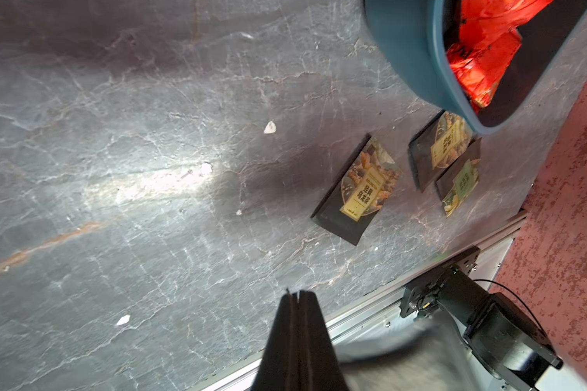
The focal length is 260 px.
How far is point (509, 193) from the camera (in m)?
0.487
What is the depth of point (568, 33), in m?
0.201
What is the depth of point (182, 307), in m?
0.200
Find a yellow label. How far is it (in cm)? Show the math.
Pixel: (364, 193)
Edge pixels: (349, 216), (379, 173)
Span in the image = sqrt((379 - 349)^2 + (216 - 173)^2) = 52 px
Physical span: about 4.9 cm
Depth = focal length * physical span / span in the image = 260 * 4.9 / 52 = 24.5 cm
